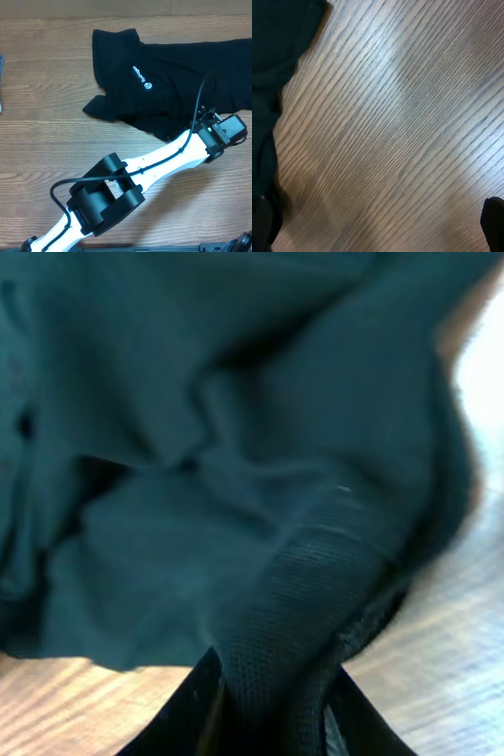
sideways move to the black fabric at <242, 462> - Left by 0.9 cm.
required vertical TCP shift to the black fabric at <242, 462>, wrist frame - Up by 2.4 cm.
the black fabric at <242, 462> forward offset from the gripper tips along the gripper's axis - 5.8 cm.
